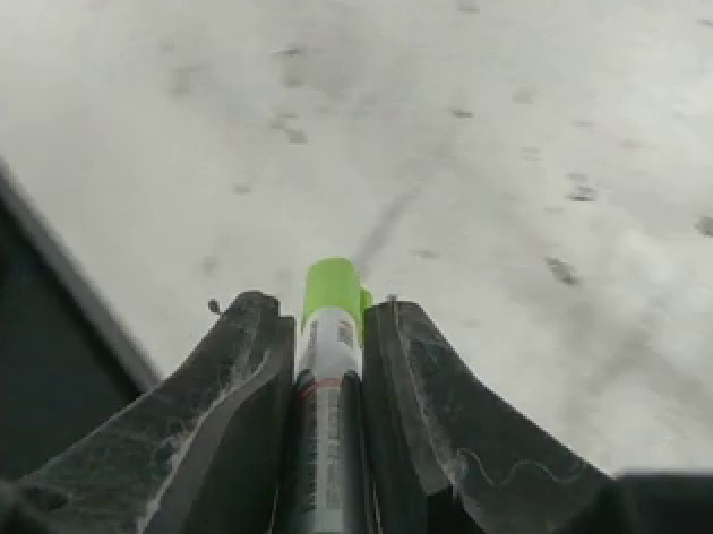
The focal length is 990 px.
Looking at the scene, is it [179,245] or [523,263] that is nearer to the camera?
[523,263]

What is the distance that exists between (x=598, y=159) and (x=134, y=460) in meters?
0.210

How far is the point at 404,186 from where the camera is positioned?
313 millimetres

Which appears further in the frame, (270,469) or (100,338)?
(100,338)

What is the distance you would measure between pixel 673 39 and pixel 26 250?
324mm

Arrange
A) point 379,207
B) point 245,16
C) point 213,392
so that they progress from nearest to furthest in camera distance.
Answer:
1. point 213,392
2. point 379,207
3. point 245,16

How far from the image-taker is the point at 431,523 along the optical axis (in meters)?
0.067

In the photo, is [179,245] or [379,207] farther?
[179,245]

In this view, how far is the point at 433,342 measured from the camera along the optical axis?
0.382 feet

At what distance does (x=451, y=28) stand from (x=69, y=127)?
208 millimetres

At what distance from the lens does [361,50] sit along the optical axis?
0.316 meters

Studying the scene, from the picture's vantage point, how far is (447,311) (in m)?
0.309

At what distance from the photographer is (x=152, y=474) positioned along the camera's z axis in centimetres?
7.8

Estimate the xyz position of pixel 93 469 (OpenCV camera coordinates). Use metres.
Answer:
(-0.021, 0.016, 0.080)

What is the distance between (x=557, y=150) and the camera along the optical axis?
27.6 cm

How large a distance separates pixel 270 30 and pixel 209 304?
0.109 metres

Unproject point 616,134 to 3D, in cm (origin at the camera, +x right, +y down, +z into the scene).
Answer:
(7.0, -3.6, 26.4)

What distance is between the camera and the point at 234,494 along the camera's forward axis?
0.080 m

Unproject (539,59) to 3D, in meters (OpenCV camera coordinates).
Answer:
(0.052, -0.059, 0.275)

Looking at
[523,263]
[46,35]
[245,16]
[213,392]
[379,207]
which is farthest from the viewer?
[46,35]

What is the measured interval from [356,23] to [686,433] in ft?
0.524

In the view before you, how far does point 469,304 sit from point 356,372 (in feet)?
0.575

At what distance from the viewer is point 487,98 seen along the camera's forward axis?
11.34 inches
